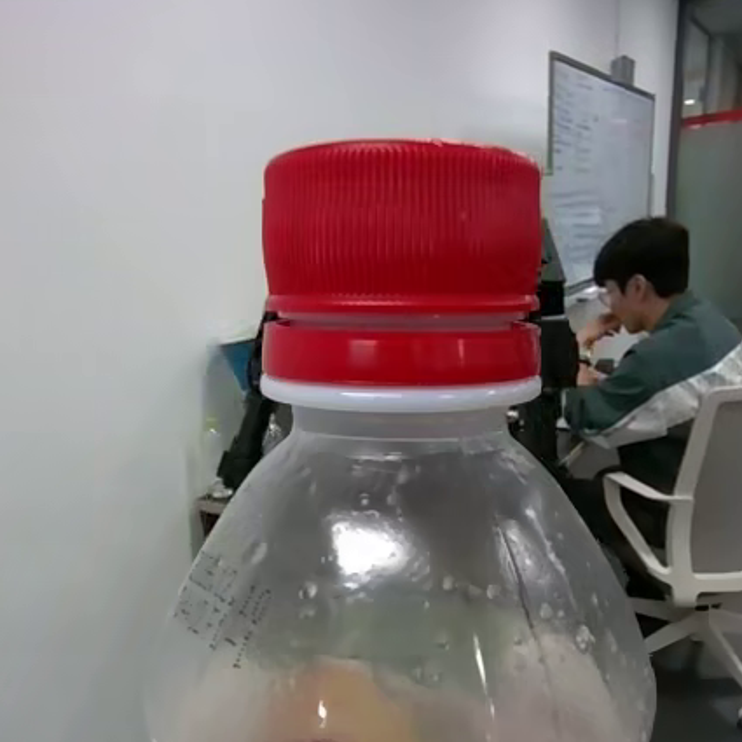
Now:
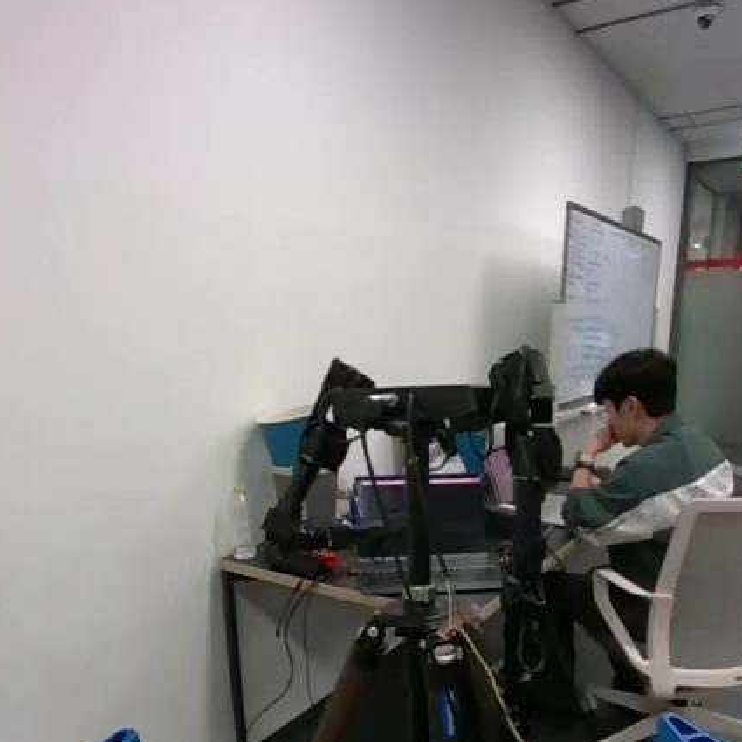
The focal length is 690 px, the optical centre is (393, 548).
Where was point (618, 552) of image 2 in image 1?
[629, 453]
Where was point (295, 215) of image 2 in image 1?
[236, 92]
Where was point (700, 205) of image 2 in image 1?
[695, 49]
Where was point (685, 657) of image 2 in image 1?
[708, 561]
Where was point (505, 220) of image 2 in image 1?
[479, 83]
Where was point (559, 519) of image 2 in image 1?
[563, 422]
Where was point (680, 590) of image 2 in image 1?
[700, 491]
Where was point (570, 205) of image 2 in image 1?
[553, 56]
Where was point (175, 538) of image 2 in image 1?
[143, 483]
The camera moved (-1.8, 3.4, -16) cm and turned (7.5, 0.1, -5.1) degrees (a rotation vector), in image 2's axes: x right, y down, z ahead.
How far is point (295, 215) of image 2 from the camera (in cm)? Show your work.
Match in image 1: (236, 92)
Lens distortion: too large to triangulate
Depth ≈ 199.0 cm
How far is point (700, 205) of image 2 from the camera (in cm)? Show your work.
Match in image 1: (695, 49)
Lens distortion: too large to triangulate
Depth ≈ 606.0 cm
